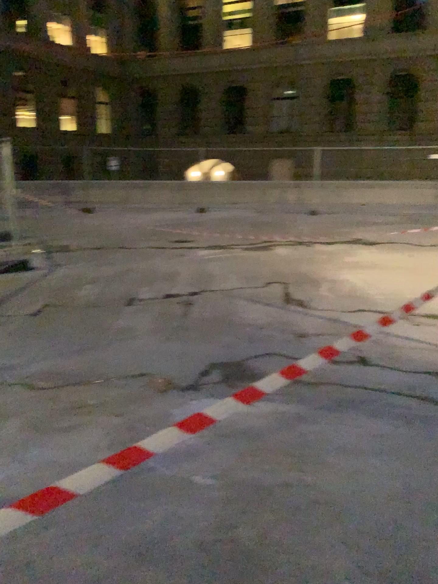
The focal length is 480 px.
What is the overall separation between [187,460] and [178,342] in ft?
5.87

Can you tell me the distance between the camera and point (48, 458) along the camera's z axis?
2.70 meters

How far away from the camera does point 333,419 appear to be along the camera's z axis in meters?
3.06

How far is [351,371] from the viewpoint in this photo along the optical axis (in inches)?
145

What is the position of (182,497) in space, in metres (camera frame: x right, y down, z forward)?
(-0.17, 1.04, 2.38)

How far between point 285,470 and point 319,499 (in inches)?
10.7

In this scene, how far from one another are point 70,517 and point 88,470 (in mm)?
1466

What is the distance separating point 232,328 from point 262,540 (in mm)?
2739

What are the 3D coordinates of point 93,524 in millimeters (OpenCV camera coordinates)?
(-569, 1092, 2213)

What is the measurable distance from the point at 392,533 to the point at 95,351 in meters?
2.86

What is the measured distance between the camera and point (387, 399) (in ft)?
10.8

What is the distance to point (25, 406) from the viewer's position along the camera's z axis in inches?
130

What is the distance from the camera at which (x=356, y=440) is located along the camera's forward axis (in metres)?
2.84

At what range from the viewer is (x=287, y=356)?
415cm

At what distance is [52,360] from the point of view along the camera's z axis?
406cm

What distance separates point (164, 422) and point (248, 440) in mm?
568

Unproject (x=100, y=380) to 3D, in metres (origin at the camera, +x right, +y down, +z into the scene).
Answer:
(-0.89, 0.72, 3.67)

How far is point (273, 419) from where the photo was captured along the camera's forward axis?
3.07 meters
